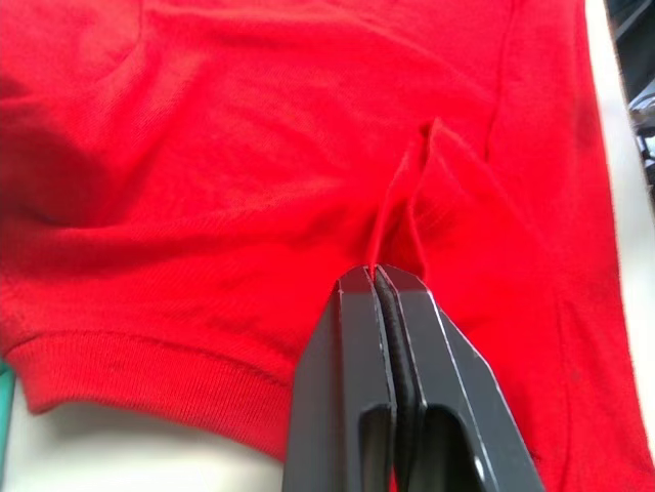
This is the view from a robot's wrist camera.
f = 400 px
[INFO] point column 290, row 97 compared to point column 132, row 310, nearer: point column 132, row 310
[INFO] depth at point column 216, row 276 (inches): 4
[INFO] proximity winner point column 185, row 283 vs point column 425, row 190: point column 185, row 283
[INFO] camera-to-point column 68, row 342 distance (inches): 4
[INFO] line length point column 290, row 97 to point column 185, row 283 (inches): 3
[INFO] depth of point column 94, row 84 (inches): 5
